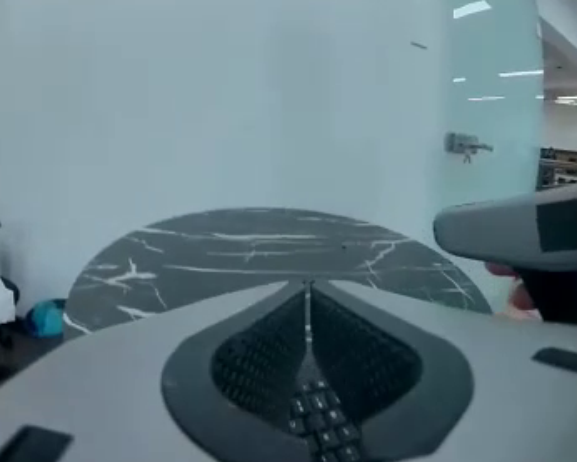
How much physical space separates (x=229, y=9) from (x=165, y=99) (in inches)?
14.91

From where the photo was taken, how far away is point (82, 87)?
63.6 cm

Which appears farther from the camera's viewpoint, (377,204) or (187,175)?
(377,204)

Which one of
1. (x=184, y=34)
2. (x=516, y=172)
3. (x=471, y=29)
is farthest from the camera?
(x=516, y=172)

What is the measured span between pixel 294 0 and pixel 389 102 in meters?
0.53

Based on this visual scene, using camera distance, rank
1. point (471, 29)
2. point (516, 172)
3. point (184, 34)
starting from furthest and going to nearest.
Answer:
1. point (516, 172)
2. point (471, 29)
3. point (184, 34)

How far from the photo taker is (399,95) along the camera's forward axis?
83.2 cm

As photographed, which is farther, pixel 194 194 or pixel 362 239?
pixel 194 194

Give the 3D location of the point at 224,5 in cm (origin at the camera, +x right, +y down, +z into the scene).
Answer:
(-23.5, -73.0, 61.1)

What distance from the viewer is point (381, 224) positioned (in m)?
1.01

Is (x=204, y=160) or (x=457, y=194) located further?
(x=457, y=194)

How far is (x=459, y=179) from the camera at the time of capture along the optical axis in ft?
3.27

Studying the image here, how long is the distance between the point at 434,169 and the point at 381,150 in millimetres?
286

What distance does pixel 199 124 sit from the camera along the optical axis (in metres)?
0.76

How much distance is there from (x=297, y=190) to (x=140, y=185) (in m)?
0.55

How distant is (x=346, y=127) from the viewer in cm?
84.9

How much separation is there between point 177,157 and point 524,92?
1724mm

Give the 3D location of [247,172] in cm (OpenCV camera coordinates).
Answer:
(-14.3, -19.8, 85.2)

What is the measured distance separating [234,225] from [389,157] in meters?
0.64

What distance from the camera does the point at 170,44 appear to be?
25.13 inches

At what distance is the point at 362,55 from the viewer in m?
0.75

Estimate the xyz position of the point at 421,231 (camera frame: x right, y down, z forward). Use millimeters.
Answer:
(585, 22, 1054)

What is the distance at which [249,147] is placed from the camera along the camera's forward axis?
82.2cm
